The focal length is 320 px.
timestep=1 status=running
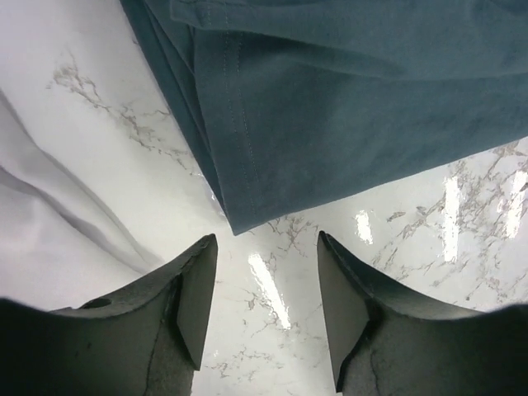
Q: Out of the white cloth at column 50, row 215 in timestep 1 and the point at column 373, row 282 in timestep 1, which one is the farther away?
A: the white cloth at column 50, row 215 in timestep 1
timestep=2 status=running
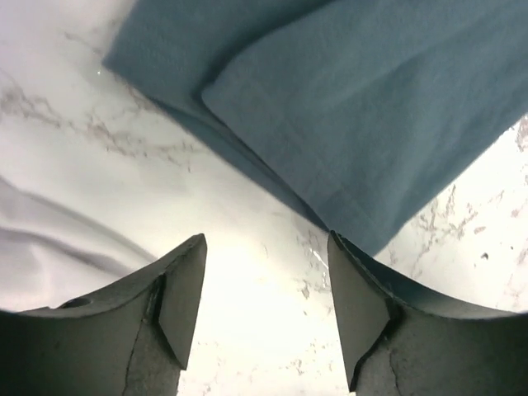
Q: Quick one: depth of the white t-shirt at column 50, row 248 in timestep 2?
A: 15.2 cm
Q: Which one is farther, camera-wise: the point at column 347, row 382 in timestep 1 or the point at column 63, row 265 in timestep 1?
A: the point at column 63, row 265 in timestep 1
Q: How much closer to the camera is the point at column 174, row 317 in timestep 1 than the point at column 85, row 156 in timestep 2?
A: 6.7 cm
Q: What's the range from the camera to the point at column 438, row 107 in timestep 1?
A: 19.1 cm
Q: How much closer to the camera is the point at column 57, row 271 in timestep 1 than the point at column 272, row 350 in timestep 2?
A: 7.8 cm
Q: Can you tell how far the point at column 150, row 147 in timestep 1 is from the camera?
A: 17.6 cm
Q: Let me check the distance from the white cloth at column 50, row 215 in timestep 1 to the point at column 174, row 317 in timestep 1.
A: 12.7 cm
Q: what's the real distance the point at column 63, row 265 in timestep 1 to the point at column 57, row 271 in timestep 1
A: 0.4 cm
